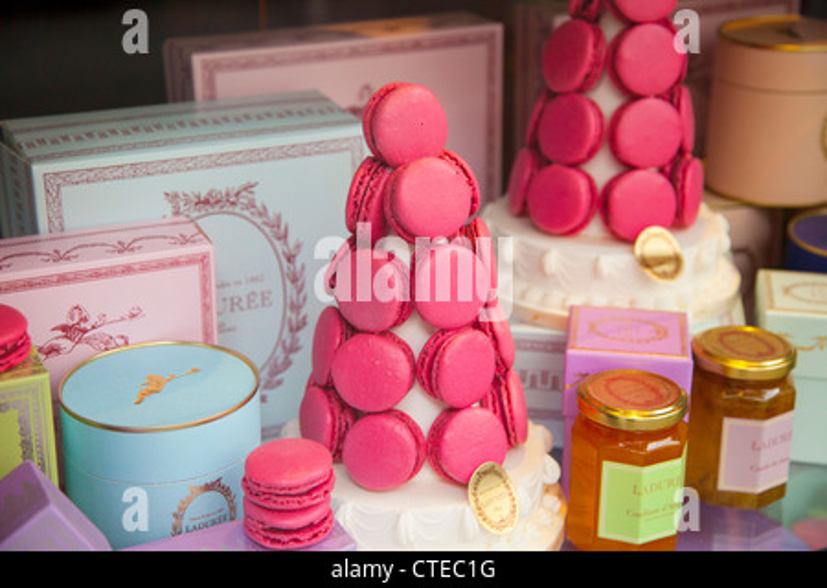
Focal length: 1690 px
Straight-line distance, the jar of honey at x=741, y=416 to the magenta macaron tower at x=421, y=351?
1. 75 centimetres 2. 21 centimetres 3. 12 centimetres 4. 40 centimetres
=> 2.
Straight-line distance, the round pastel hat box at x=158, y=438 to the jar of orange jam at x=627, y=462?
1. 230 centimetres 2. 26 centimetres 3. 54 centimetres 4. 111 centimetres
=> 2.
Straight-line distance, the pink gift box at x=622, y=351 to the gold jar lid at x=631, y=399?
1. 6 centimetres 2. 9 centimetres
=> 1.
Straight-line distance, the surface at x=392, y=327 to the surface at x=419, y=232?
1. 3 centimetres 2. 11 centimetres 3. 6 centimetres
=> 3.
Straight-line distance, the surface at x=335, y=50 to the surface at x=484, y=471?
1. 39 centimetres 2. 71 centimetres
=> 1.
